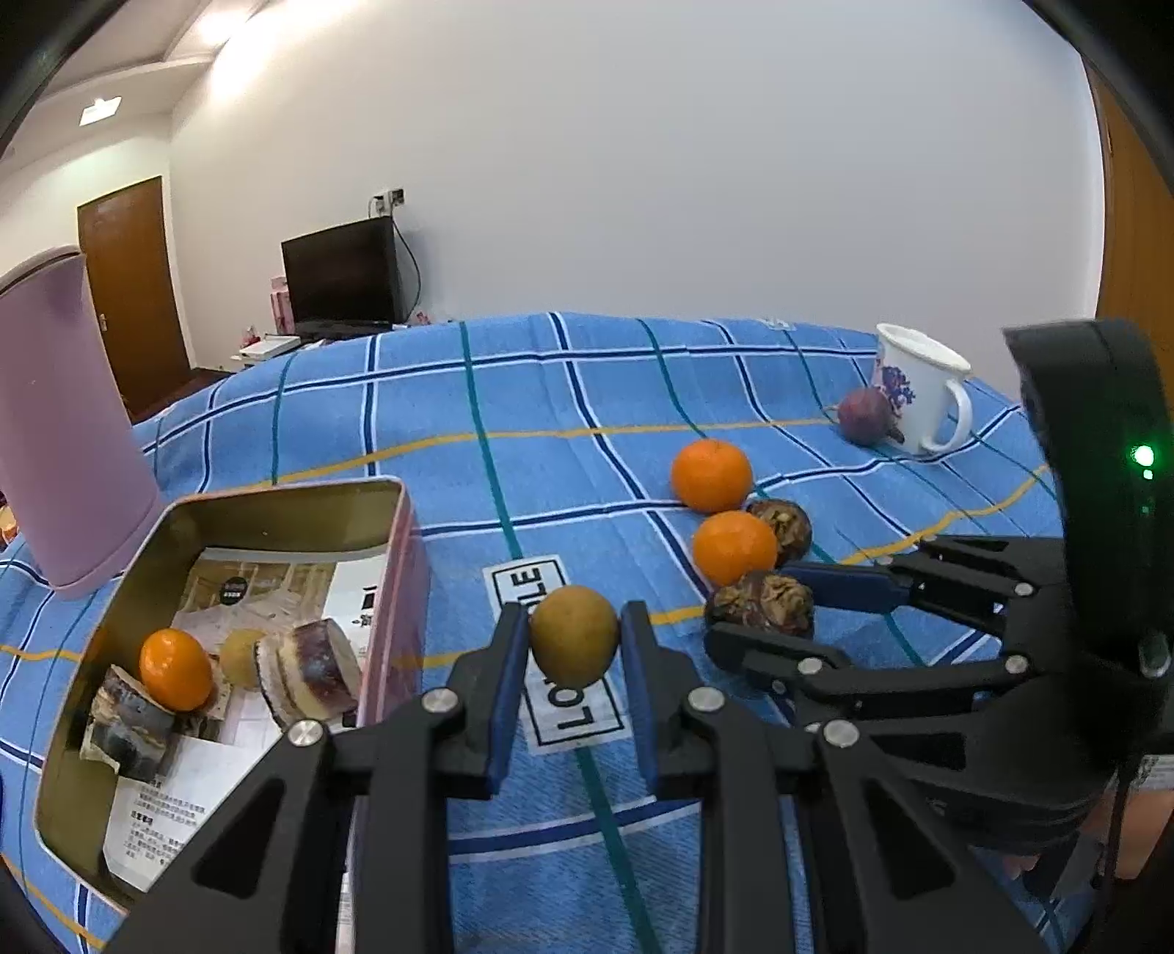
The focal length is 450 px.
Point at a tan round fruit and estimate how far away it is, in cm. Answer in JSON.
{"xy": [572, 624], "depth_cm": 11.4}
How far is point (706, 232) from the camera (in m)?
1.055
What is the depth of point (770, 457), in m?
0.293
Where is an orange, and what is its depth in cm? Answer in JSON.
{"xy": [711, 475], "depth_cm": 23.4}
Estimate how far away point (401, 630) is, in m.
0.143
